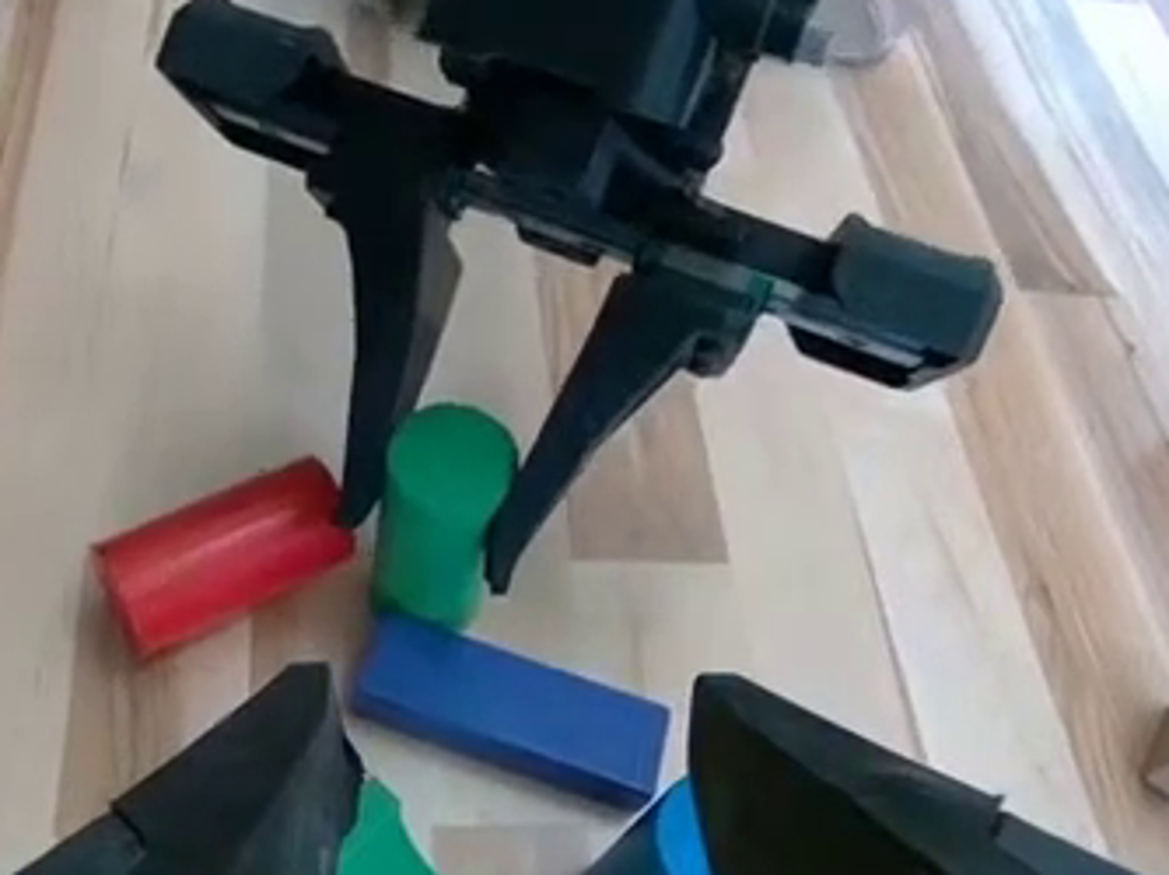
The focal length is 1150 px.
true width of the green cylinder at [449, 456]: 0.9 in.
